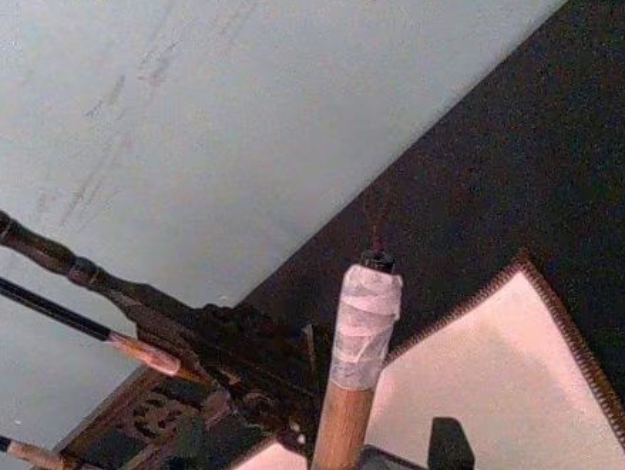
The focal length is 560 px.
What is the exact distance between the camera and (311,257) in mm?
429

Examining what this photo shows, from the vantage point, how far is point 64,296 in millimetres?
475

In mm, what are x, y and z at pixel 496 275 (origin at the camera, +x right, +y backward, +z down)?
(90, -276, 20)

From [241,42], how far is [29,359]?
37.1 centimetres

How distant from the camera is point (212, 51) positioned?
1.156ft

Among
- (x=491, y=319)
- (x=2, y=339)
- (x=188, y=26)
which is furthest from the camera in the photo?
(x=2, y=339)

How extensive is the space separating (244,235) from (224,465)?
0.172 meters

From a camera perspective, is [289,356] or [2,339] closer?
[289,356]

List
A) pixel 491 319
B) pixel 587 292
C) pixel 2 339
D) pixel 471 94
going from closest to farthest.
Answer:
1. pixel 587 292
2. pixel 491 319
3. pixel 471 94
4. pixel 2 339

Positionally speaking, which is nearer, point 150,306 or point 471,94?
point 150,306

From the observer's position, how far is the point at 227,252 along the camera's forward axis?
45.5 centimetres

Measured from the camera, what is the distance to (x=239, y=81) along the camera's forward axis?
36.6 cm

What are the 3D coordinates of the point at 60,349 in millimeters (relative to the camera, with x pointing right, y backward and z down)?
(-238, -517, 109)

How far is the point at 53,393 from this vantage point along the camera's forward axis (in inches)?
21.89

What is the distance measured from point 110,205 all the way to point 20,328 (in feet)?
0.570

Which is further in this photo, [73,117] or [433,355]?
[73,117]

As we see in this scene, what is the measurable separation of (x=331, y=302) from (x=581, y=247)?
0.563ft

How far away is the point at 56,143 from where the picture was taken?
0.381m

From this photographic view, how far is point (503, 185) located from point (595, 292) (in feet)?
0.295

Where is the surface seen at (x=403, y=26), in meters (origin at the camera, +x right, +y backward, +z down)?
(0.056, -0.353, -0.129)

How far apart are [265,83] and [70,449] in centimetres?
25.8

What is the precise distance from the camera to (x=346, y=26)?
13.77 inches

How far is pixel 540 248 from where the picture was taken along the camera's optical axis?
269 millimetres
